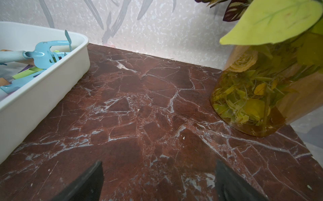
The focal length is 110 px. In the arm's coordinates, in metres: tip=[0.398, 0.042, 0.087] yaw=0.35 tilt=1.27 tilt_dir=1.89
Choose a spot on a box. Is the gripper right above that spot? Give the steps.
Box: at (43, 97)
Going straight down, the gripper lands at: (152, 188)
Gap right in the image ~ -0.176 m
Gap up in the image ~ 0.095 m
Image right, in the arm's axes = (cos(yaw), sin(yaw)) = (cos(0.35), sin(0.35)) = (0.939, 0.343)
Image up, in the arm's axes = (-sin(yaw), cos(yaw)) = (-0.343, 0.939)
Move = gap right * image right + gap up * image up = -0.176 * (0.939, 0.343) + 0.095 * (-0.343, 0.939) = (-0.198, 0.029) m
Goal = tip + move = (0.398, 0.042) + (-0.198, 0.029) = (0.200, 0.071) m
Length of the move = sqrt((-0.198)**2 + 0.029**2) = 0.200 m
Lined up (within 0.02 m)? 0.200 >= 0.02, so no
